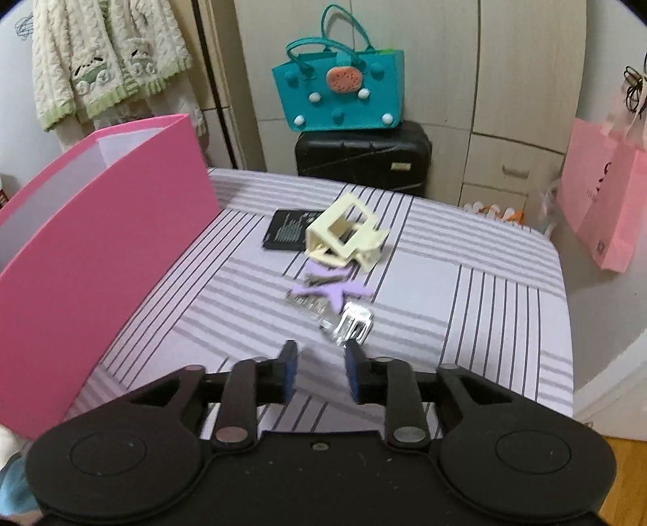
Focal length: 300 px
<question>is the surface at <264, 246> further away than 20 inches from cam</question>
<answer>Nope</answer>
<question>Tell me which of the surface at <361, 375> and the surface at <562, 293> is more distant from the lens.</question>
<answer>The surface at <562, 293></answer>
<question>what depth is the surface at <80, 348> at
In inches, please.</question>
<answer>Approximately 6.5 inches</answer>
